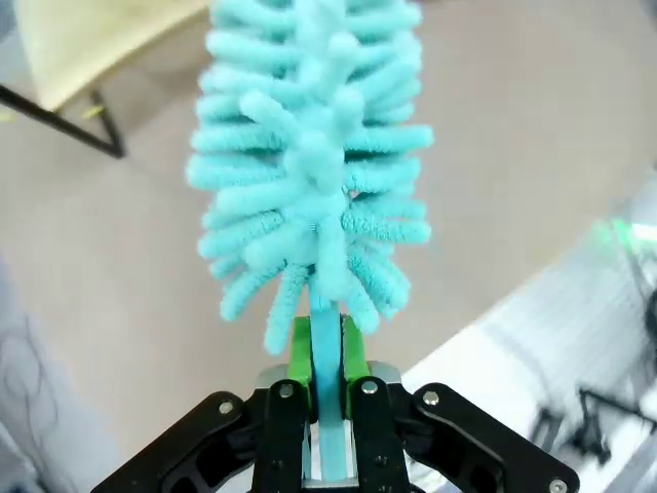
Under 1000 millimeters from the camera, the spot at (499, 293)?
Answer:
yes
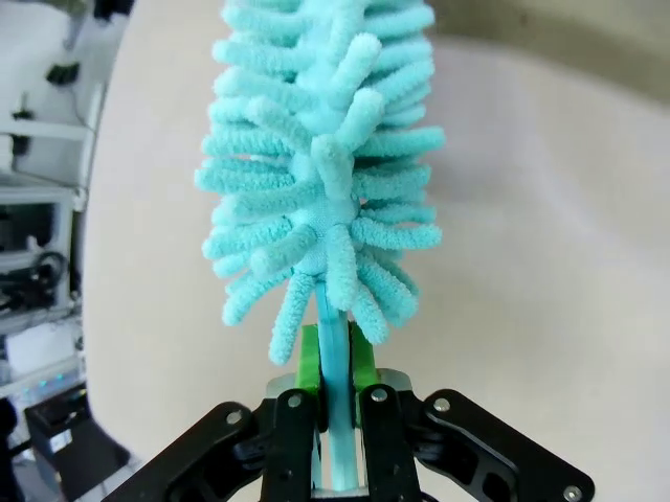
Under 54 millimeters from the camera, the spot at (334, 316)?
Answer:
no
